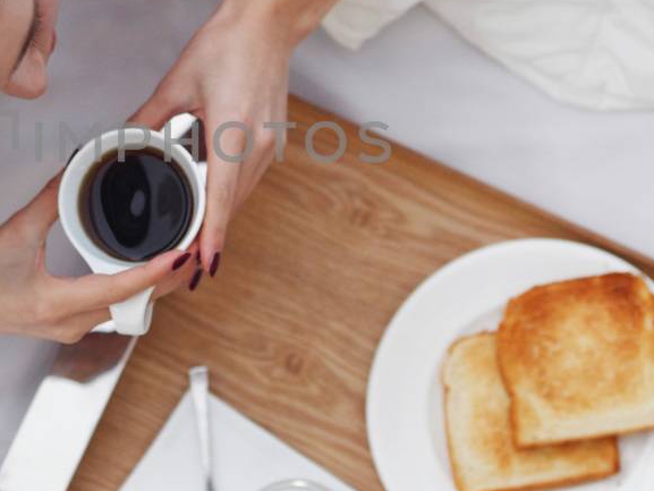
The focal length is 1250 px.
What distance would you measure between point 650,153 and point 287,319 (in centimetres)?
38

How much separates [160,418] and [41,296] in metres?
0.22

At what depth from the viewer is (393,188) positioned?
119 cm

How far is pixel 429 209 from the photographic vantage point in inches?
46.8

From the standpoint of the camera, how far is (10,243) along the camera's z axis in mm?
985

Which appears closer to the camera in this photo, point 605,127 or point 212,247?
point 212,247

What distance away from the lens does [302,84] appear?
1.25 m

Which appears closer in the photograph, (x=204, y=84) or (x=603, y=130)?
(x=204, y=84)

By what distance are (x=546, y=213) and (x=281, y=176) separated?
24 cm

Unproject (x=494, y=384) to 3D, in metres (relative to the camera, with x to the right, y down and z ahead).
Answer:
(0.14, 0.12, 1.14)

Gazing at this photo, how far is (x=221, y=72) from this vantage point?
1.04 metres

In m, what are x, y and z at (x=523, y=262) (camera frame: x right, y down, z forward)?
(0.17, 0.01, 1.17)

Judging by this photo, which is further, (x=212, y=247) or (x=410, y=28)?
(x=410, y=28)

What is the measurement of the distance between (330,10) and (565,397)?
40cm

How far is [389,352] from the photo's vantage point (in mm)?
1151

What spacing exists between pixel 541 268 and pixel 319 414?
238mm

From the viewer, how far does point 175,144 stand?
0.87m

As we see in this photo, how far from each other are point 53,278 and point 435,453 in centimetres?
39

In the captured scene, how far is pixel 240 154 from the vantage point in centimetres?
102

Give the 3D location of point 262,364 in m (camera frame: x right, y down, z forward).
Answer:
(-0.06, 0.11, 1.16)

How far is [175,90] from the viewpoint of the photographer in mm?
1041
